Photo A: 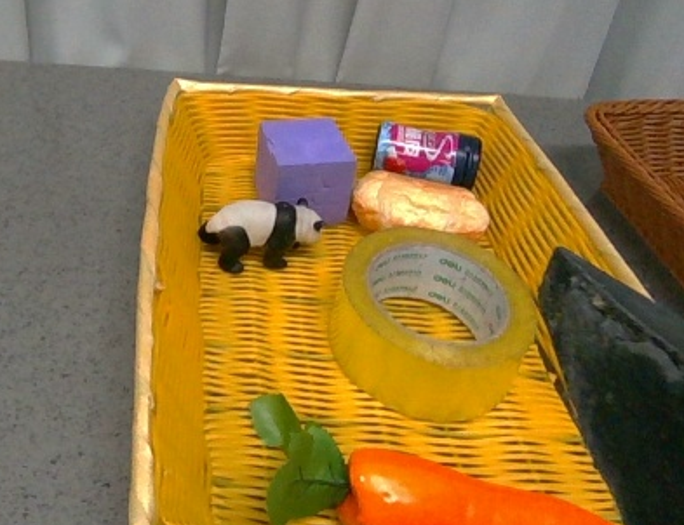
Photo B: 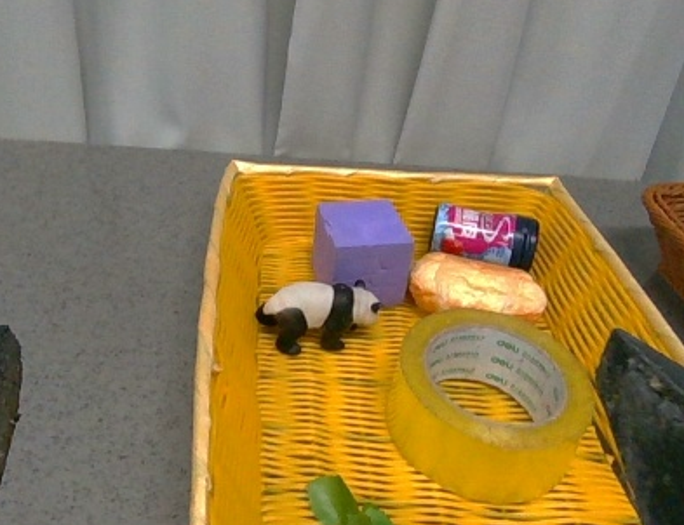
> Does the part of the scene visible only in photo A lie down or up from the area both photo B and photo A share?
down
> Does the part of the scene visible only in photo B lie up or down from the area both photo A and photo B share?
up
